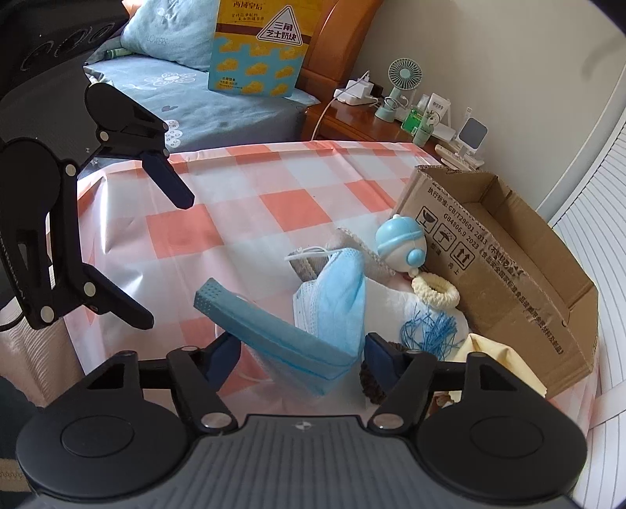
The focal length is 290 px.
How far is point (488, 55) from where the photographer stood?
0.589m

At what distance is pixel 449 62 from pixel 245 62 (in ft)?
2.102

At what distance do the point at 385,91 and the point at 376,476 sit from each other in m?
1.053

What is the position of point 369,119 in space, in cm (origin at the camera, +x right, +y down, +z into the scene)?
(17.5, -40.0, 70.2)

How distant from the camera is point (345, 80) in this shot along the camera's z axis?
763 millimetres

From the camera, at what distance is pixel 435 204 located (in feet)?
0.774

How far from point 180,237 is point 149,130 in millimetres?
87

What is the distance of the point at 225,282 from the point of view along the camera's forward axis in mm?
201

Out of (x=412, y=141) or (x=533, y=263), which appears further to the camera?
(x=412, y=141)

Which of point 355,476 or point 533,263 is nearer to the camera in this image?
point 355,476

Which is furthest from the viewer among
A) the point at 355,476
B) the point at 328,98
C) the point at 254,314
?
the point at 328,98

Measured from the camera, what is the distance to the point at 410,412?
0.063m

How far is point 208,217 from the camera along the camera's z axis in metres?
0.238

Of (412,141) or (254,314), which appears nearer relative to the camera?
(254,314)

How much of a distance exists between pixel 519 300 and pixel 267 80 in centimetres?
72.3

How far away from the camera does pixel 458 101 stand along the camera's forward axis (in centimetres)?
74.7

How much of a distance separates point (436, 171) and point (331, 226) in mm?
123

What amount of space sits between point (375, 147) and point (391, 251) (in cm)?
27.9

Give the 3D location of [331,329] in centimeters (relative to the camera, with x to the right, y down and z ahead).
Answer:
(1.3, 3.0, 13.8)

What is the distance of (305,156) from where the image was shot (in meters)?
0.345

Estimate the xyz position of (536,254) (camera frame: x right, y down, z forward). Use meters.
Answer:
(0.354, -0.020, 0.341)

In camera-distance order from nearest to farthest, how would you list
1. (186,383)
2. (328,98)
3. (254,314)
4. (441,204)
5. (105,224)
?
(186,383)
(254,314)
(105,224)
(441,204)
(328,98)

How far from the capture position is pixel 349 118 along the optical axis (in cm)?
66.2
